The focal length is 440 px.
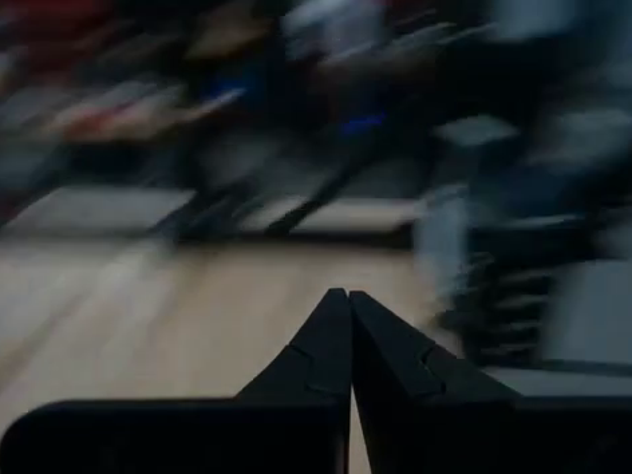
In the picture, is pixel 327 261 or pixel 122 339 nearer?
pixel 122 339

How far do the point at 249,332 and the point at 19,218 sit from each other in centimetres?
58.4

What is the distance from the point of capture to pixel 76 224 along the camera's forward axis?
0.78 metres

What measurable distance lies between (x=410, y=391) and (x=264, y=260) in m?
0.63

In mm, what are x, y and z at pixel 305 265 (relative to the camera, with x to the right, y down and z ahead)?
(-16, 44, 663)

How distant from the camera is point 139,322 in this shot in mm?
533

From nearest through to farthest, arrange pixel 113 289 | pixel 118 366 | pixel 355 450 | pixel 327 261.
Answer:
pixel 355 450, pixel 118 366, pixel 113 289, pixel 327 261

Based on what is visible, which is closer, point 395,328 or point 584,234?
point 395,328

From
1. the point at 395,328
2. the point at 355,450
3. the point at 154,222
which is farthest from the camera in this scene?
the point at 154,222

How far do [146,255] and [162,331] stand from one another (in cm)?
21.4

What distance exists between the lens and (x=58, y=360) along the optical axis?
0.47 metres

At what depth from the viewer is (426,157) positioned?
2.009 ft

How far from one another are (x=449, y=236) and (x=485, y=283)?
107 millimetres

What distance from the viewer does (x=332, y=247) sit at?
0.70 metres

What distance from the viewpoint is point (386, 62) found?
236.2 cm

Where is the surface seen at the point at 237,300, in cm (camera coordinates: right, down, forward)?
(-10.5, 8.5, 57.8)

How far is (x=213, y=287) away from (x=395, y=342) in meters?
0.56

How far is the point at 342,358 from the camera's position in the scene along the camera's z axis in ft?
0.23

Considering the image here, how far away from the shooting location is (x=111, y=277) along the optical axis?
62.7cm

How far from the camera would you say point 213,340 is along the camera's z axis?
50.2cm

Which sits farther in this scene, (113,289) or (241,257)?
(241,257)

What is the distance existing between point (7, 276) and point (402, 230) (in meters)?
0.62

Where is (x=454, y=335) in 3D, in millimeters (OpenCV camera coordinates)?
(163, 116, 511)
